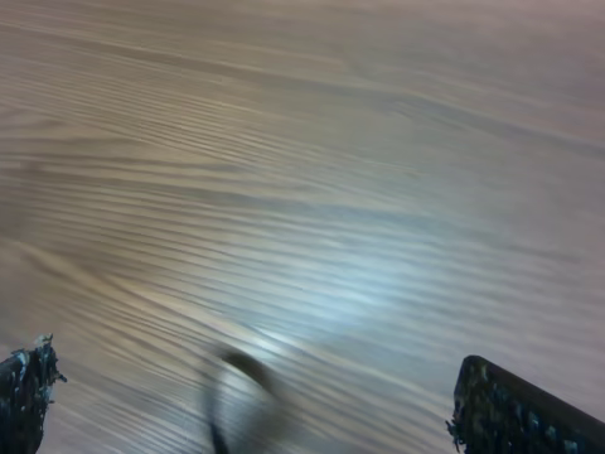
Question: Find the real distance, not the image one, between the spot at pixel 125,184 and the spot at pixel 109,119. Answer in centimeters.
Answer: ~7.1 cm

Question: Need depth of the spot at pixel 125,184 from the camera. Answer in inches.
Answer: Approximately 13.5 in.

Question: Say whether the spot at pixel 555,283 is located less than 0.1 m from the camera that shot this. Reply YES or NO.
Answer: NO.

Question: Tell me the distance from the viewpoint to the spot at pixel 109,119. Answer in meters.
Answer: 0.364 m or so.

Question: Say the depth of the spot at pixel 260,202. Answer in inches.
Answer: Looks like 13.1 in.

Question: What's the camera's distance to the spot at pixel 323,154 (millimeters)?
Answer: The depth is 342 mm.

